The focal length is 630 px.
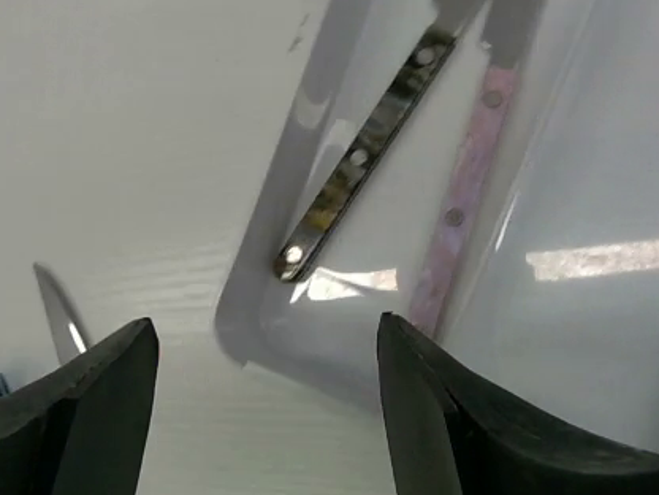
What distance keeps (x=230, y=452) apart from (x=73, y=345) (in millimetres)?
91

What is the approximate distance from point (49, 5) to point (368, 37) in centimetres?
16.6

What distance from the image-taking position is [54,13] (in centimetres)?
30.1

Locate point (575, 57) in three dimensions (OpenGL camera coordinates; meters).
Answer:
(0.088, 0.068, -0.230)

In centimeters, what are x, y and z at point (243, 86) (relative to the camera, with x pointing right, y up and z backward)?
(-3.8, 7.0, -27.0)

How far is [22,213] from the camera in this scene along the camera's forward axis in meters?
0.298

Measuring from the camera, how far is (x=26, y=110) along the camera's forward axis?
0.990 ft

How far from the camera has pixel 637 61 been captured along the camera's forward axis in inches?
8.83

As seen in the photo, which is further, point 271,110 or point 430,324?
point 271,110

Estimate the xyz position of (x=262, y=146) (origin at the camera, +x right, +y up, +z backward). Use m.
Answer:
(-0.029, 0.043, -0.266)

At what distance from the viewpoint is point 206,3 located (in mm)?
278

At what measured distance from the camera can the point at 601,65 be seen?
0.746ft

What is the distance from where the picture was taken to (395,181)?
24.5 cm

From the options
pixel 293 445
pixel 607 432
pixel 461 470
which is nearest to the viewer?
pixel 461 470

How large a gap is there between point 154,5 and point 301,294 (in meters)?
0.152

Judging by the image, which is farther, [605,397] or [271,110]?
[271,110]

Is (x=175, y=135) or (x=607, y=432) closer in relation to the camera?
(x=607, y=432)

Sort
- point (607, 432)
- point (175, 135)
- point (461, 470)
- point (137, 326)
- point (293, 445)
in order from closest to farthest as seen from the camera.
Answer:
1. point (461, 470)
2. point (137, 326)
3. point (607, 432)
4. point (293, 445)
5. point (175, 135)

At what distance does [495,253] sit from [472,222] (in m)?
0.014

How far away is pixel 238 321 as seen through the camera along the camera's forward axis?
0.862ft

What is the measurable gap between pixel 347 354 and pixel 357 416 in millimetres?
25

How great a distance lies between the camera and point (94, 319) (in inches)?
11.12
